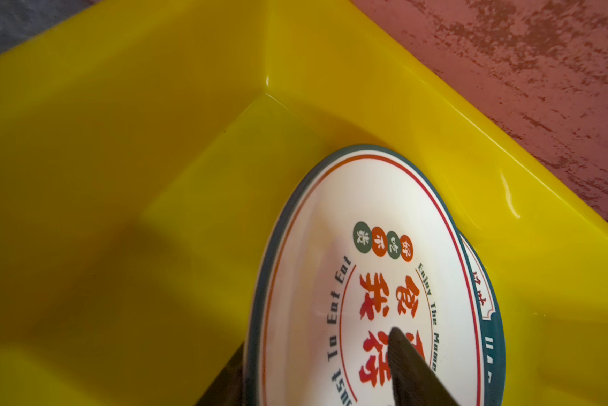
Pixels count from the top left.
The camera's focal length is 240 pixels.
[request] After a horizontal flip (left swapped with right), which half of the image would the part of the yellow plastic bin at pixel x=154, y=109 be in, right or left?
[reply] Right.
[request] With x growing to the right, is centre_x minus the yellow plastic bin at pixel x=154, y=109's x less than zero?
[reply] No.
